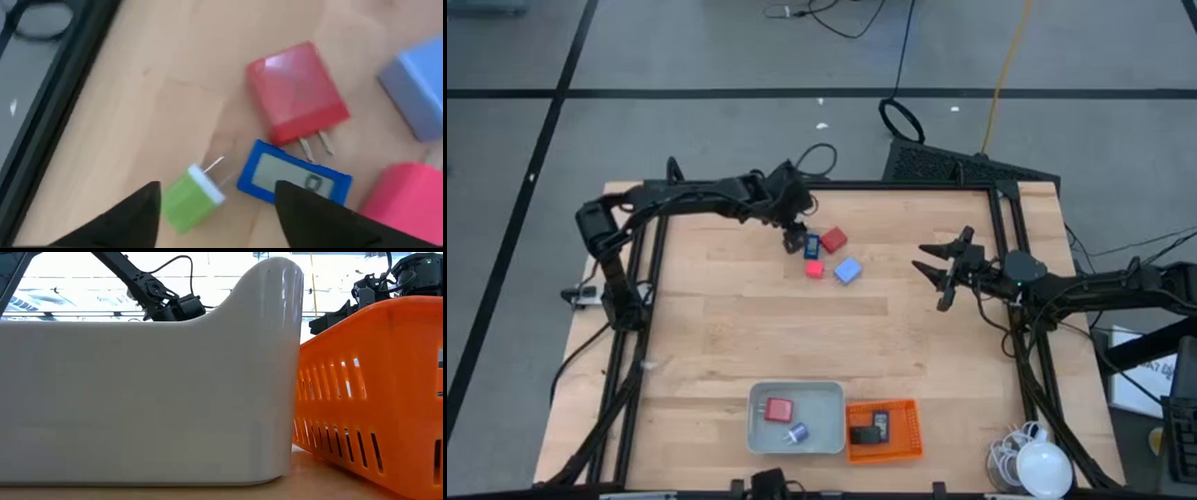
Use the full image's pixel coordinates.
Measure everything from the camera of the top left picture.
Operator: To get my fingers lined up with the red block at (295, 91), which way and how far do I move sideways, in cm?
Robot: right by 5.0 centimetres
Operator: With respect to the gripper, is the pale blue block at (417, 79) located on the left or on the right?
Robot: right
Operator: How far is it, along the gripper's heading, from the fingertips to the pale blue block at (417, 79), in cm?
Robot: 5.6 centimetres
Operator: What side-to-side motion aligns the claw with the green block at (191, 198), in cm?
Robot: left by 1.1 centimetres
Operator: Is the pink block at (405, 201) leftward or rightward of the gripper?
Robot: right
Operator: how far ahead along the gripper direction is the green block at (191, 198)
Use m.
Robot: 0.030 metres
